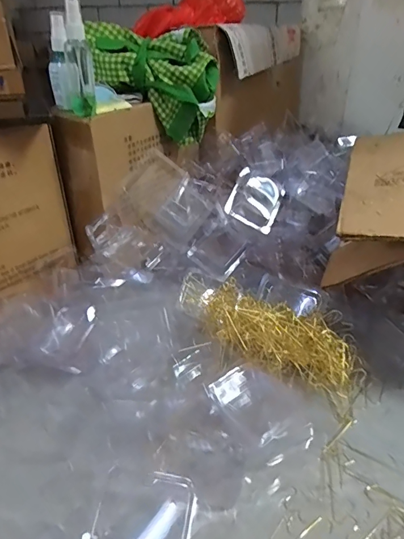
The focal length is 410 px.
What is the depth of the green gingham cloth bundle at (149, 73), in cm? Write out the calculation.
Endpoints: (95, 78), (219, 78)
Real span ≈ 19.5 cm
Apparent span = 219 - 95 = 124 px
Depth = focal length × real span / apparent span = 410 × 19.5 / 124 = 64.5 cm
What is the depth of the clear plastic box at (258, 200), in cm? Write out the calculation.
Endpoints: (232, 188), (278, 212)
Real span ≈ 7.8 cm
Apparent span = √((278 - 232)² + (212 - 188)²) = 52 px
Depth = focal length × real span / apparent span = 410 × 7.8 / 52 = 61.5 cm
